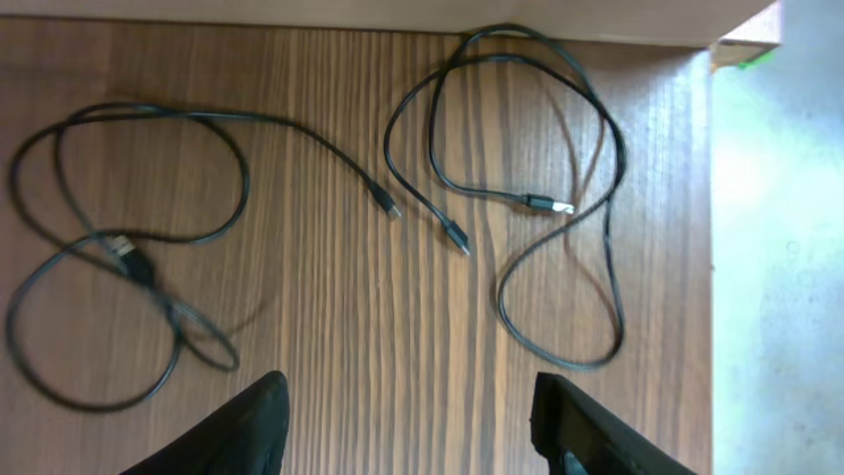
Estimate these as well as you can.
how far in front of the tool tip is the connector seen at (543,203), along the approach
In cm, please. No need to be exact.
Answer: 19
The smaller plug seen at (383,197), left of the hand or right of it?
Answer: left
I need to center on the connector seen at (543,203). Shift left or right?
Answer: right
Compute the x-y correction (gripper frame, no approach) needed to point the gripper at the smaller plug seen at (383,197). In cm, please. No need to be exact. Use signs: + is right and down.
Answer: [-2, 2]
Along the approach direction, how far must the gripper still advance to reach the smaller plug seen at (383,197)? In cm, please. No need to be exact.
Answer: 19
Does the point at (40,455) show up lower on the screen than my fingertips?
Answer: yes
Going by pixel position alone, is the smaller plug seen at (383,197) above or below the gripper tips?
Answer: above
